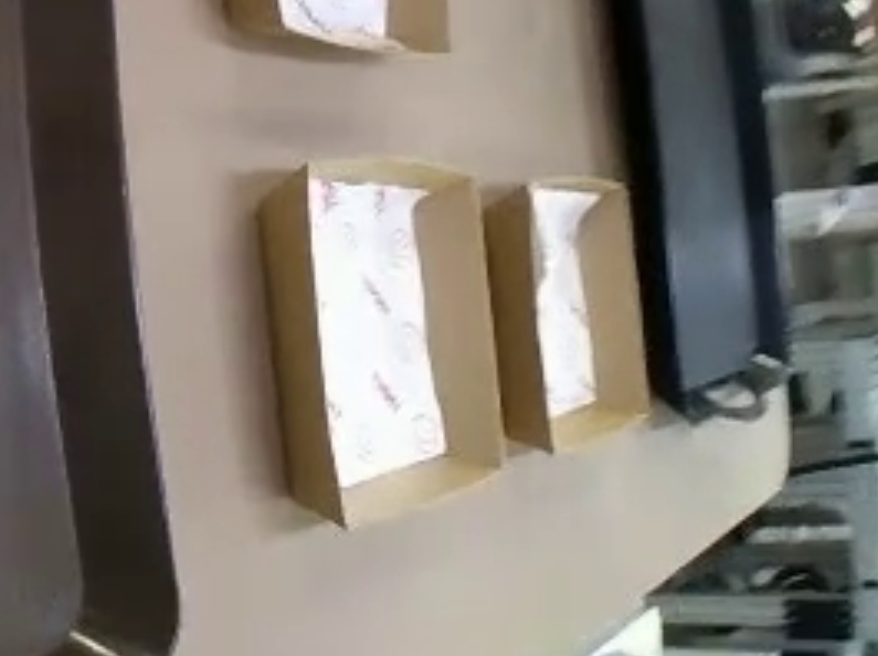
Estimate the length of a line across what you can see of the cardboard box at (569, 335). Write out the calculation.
Real span ≈ 15.2 cm
Endpoints: (554, 178), (580, 442)
Apparent span = √((580 - 554)² + (442 - 178)²) = 265 px
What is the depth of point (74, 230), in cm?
35.9
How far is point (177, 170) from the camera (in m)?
0.420
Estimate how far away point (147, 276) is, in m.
0.410
